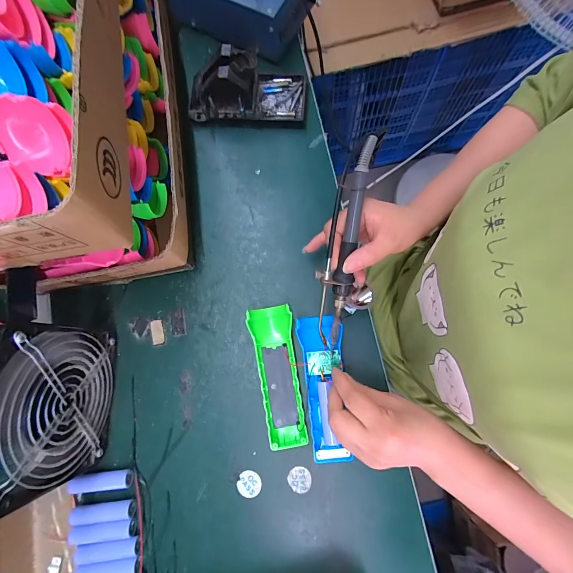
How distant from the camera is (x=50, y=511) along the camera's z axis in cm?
34.1

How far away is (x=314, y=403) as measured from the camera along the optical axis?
0.343 m

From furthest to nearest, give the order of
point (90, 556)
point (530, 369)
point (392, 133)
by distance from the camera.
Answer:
point (392, 133) > point (90, 556) > point (530, 369)

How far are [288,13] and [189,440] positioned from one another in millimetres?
537

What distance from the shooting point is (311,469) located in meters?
0.345

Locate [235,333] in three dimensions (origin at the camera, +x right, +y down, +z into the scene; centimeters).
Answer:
(-6.3, 5.7, 37.7)

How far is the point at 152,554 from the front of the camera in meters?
0.336

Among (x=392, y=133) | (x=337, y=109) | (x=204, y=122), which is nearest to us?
(x=204, y=122)

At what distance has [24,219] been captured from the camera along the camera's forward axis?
191 mm

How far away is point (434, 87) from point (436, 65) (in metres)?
0.096

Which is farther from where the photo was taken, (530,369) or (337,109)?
(337,109)

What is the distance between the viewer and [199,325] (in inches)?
14.99

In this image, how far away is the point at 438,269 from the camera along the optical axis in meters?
0.252

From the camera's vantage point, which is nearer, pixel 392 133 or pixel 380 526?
pixel 380 526

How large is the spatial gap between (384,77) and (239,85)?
558mm

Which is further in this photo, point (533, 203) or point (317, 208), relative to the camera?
point (317, 208)

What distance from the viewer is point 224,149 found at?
42.3 centimetres

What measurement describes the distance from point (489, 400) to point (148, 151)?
16.62 inches

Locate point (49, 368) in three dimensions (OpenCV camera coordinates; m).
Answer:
(-0.213, 0.074, 0.275)

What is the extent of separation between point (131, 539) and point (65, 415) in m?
0.162

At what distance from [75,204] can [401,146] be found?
1150 mm

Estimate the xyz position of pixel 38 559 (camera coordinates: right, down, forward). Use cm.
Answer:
(-26.6, 29.4, 32.9)

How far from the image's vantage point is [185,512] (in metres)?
0.342
